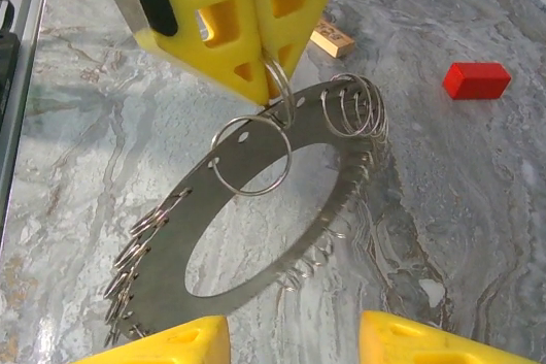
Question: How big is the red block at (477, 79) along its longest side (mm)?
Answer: It measures roughly 70 mm.

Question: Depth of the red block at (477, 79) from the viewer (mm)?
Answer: Roughly 429 mm.

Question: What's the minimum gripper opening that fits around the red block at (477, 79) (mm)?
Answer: That'd be about 40 mm.

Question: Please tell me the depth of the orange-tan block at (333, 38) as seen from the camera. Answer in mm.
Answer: Somewhere near 470 mm.

